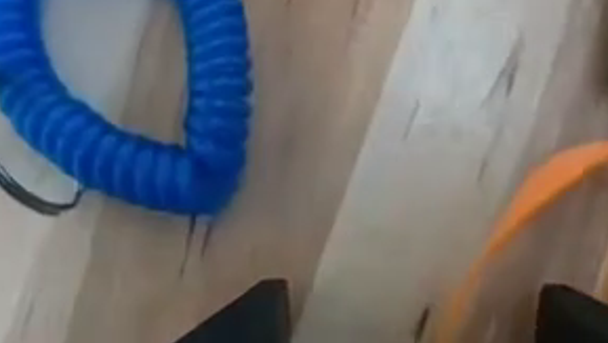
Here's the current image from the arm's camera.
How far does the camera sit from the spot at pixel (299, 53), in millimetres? Roughly 118 mm.
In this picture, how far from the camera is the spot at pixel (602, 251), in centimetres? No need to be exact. Roughly 11 cm.
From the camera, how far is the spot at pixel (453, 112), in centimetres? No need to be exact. Roughly 11 cm.
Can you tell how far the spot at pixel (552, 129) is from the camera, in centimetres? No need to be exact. Roughly 11 cm.
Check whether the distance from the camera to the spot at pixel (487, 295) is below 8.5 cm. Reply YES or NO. NO.
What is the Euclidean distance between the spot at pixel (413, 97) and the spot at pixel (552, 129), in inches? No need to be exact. Roughly 1 in.
